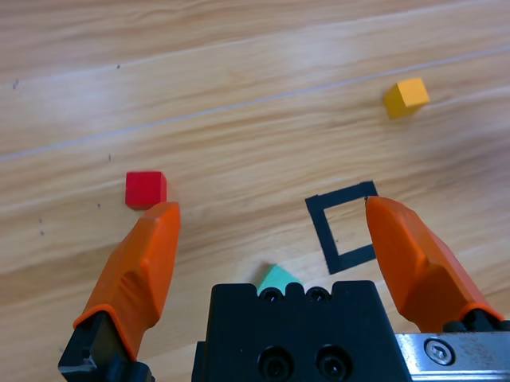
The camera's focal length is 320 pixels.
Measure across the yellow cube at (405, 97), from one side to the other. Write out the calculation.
Physical size: about 5.0 cm
Opposite edges: (400, 82), (411, 114)
Size in the image = sqrt((411 - 400)^2 + (114 - 82)^2) = 34 px
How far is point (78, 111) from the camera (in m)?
0.415
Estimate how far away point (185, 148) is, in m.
0.418
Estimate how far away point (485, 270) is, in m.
0.424
